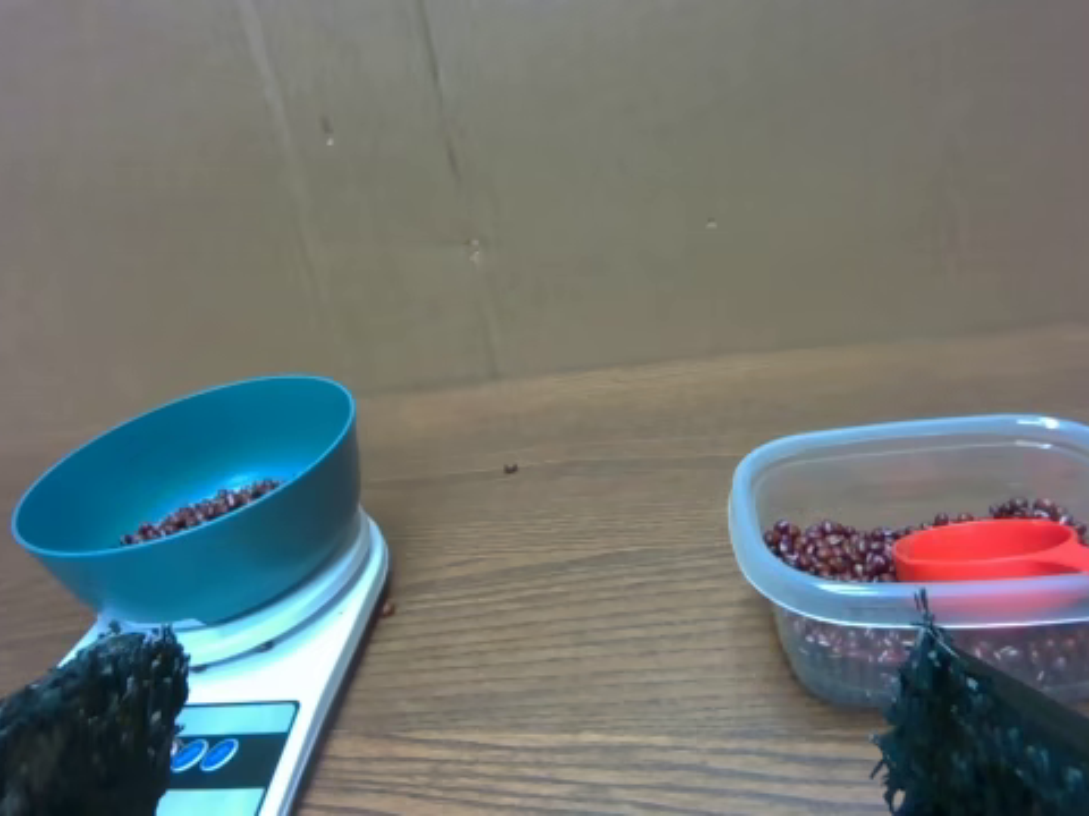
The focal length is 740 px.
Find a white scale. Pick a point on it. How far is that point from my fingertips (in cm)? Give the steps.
Where the fingertips would meet: at (543, 674), depth ≈ 9.5 cm
White scale: at (271, 658), depth ≈ 34.3 cm
Ahead = object depth − fingertip depth = 34.3 − 9.5 = 24.8 cm
Right of the fingertips ≈ -12.8 cm
Down from the fingertips ≈ 8.4 cm
Total distance = √(ahead² + right² + down²) = √(24.8² + (-12.8)² + 8.4²) = 29.1 cm
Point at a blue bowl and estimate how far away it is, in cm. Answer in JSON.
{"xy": [262, 429], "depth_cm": 44.9}
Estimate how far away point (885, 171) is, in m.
0.540
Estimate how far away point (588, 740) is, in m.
0.301
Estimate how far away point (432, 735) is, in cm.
31.6
